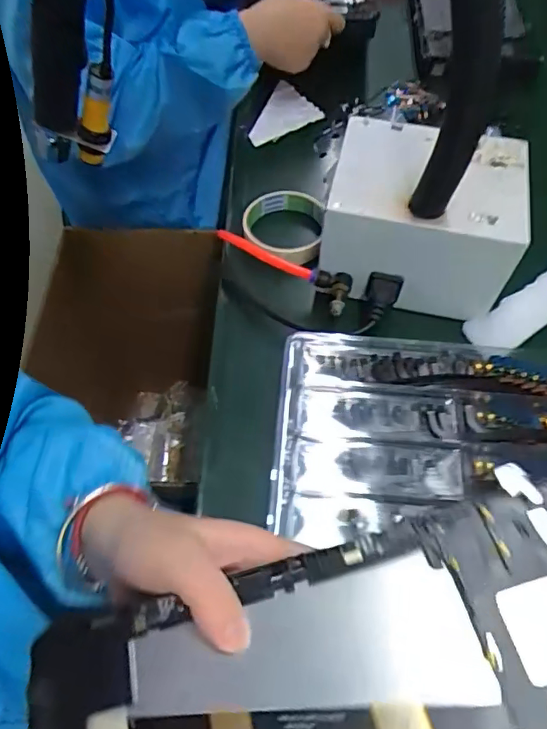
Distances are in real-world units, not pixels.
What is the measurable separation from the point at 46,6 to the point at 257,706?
0.37 meters

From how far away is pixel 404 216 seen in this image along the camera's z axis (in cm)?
39.3

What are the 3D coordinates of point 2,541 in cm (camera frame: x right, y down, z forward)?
(-16.2, 10.6, 30.1)

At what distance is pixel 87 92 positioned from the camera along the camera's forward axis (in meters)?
0.33

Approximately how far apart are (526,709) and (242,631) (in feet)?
0.35

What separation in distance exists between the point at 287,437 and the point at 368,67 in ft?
1.62

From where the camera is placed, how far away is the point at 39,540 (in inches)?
11.18

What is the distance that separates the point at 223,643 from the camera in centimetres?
20.1

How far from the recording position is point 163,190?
76.5 centimetres

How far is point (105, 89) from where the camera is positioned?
1.060 feet

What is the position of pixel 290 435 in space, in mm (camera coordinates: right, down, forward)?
(13, 53, 376)

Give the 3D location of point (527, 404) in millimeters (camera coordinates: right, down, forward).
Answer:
(199, 31, 395)

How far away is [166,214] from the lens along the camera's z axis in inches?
31.19

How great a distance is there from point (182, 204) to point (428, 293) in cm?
46.7

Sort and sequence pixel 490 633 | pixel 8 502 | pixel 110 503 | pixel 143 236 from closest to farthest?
pixel 490 633 < pixel 110 503 < pixel 8 502 < pixel 143 236

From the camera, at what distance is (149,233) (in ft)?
2.68

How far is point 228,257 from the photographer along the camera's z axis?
1.675 feet

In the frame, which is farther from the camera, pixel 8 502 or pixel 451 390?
pixel 451 390

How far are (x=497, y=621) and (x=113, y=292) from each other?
85.2cm

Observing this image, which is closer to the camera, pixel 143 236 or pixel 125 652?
pixel 125 652

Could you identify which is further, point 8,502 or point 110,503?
point 8,502

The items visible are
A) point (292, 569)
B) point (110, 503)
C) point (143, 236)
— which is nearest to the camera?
point (292, 569)

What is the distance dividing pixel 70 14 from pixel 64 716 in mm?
355
